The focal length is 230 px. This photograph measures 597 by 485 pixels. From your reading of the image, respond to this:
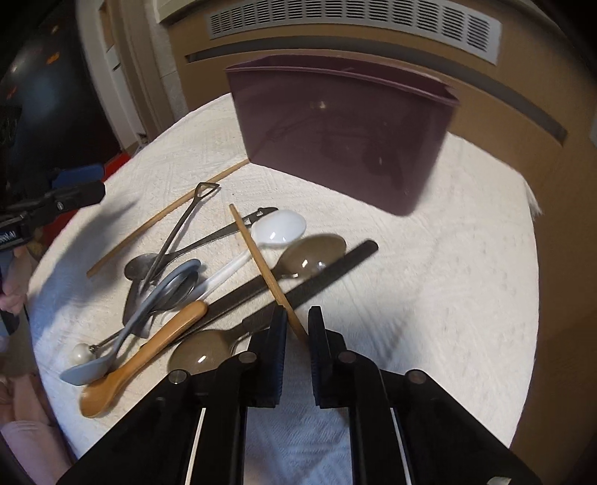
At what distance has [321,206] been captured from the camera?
185 millimetres

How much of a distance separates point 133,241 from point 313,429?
0.697ft

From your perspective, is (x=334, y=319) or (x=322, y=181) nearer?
(x=334, y=319)

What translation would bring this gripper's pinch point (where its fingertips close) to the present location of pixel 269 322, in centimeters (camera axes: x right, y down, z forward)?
(-1.8, 0.5, 0.4)

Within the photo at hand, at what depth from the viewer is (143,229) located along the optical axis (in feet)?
0.605

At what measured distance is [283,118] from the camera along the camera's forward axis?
16.0 centimetres

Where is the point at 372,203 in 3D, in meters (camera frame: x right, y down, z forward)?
(0.062, -0.041, 0.181)

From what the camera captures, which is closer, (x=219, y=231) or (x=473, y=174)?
(x=219, y=231)

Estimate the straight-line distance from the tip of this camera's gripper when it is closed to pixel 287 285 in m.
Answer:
0.025

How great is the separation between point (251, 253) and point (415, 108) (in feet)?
0.477

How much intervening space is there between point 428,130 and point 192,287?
0.581 feet

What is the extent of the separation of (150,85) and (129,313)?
0.688 metres

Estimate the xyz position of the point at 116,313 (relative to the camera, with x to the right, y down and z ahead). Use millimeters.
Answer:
(-146, 49, 139)

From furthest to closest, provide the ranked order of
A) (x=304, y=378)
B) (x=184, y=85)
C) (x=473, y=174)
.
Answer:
(x=184, y=85) → (x=473, y=174) → (x=304, y=378)

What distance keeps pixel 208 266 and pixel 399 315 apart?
135 millimetres

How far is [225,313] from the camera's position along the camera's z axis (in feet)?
0.451

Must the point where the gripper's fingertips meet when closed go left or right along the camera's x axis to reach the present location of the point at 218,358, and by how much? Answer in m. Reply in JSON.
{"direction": "left", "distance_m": 0.047}

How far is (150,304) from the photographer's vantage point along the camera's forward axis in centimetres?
13.1

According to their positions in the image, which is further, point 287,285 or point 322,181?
point 322,181

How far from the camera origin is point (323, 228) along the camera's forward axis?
0.172m

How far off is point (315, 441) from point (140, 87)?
0.836 meters

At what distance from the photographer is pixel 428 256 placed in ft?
0.496

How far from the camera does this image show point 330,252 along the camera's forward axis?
157mm

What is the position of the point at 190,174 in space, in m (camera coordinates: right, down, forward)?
(-0.119, -0.087, 0.226)

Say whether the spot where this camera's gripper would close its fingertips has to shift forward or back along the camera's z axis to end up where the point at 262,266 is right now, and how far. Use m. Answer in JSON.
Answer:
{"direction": "forward", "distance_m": 0.022}

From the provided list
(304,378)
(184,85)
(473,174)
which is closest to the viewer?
(304,378)

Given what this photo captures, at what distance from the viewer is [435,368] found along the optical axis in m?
0.108
